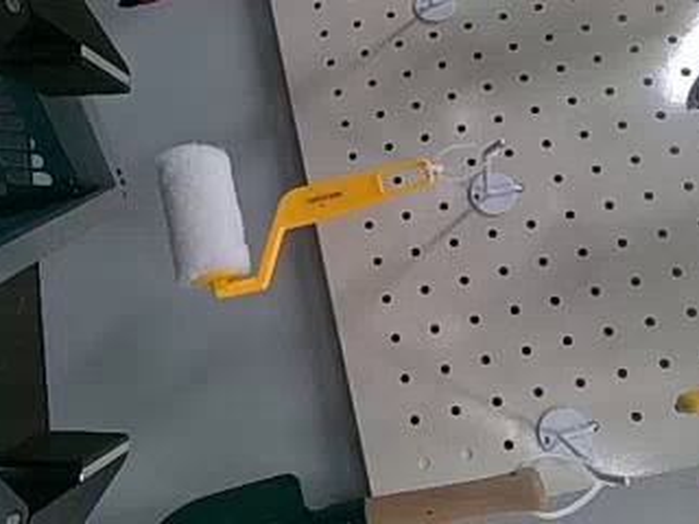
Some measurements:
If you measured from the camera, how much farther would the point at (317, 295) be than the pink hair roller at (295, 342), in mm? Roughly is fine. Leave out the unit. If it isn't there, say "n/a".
n/a
What is the depth value of the point at (372, 73), in mm? Roughly is fine. Leave out the unit.
385
For this image, determine the depth of the white hook at (488, 182). I need it in mm. Roughly is fine. Leave out the unit. If it isn't there, say "n/a".
351
What's the distance between the point at (686, 68) and the point at (654, 31), in mm? Roughly is fine. Leave out the unit.
39
Tell me how far into the scene the roller at (210, 215) sits, measured from the camera. I need it in mm. Roughly is fine. Leave out the unit. If it isn't there, say "n/a".
265
